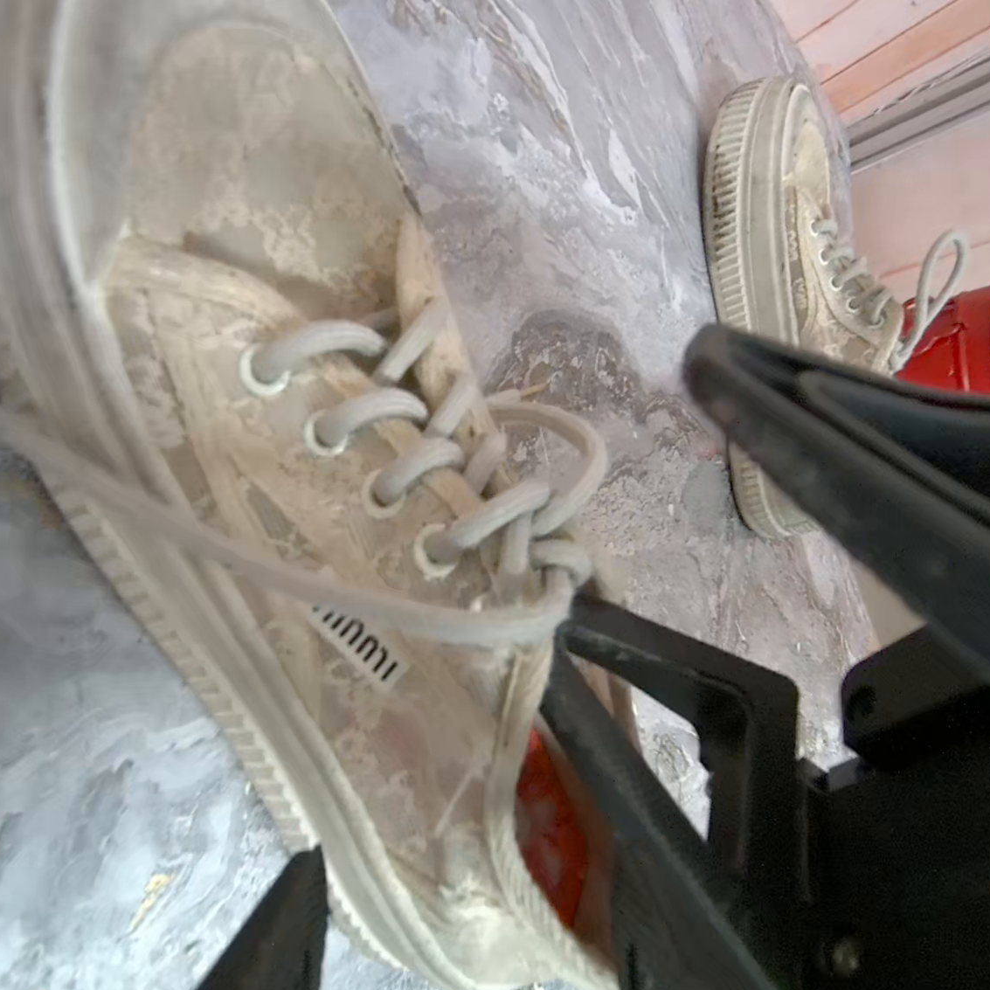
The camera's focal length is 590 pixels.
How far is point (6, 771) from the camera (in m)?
0.120
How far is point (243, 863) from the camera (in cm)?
15.1
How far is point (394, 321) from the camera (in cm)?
13.1
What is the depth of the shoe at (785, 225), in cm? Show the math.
Physical size ≈ 15.4 cm
Endpoints: (707, 150), (914, 349)
Size in pixels = √((914 - 707)² + (349 - 150)²) = 287 px
Distance = focal length · physical size / size in pixels = 590 · 15.4 / 287 = 31.7 cm
